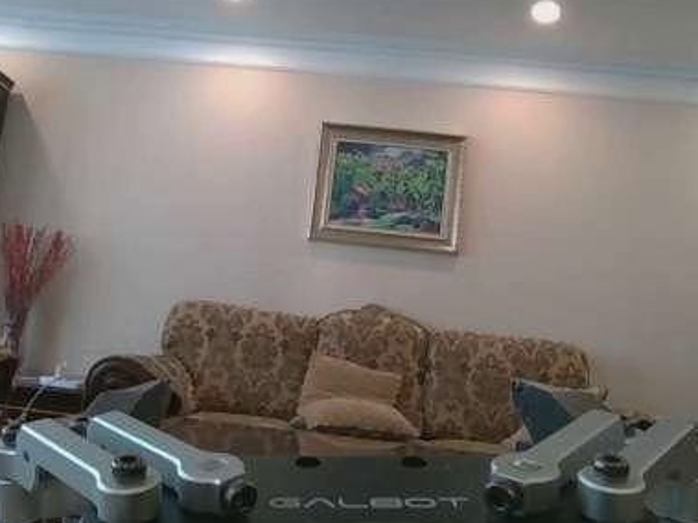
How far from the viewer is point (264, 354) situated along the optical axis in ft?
11.504

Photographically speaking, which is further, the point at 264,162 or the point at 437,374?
the point at 264,162

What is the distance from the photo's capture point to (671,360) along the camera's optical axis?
3.825m

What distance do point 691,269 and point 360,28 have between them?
2.189 metres

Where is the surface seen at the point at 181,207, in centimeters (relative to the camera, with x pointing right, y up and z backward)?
(-92.6, 30.1, -393.2)

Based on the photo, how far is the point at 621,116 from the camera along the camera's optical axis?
4019 millimetres

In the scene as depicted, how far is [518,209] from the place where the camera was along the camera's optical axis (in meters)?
3.942

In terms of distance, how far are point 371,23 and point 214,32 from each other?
3.009 ft

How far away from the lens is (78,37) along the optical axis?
4066 millimetres

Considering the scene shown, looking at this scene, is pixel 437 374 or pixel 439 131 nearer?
pixel 437 374

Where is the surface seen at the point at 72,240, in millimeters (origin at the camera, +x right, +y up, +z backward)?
(-1524, 117, -3895)

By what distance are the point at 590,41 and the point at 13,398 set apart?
10.911ft

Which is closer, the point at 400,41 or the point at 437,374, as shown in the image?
the point at 437,374

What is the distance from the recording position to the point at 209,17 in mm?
3949

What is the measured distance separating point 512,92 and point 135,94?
2.131 meters

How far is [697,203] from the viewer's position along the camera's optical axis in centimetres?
394.9

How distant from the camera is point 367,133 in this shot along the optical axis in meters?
3.983

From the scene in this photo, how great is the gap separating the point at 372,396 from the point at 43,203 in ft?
6.940

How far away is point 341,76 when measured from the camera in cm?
404.3

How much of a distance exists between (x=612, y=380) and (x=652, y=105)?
1.533m

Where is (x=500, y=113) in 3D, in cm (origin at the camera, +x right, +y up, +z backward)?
(83.3, 82.5, -401.7)
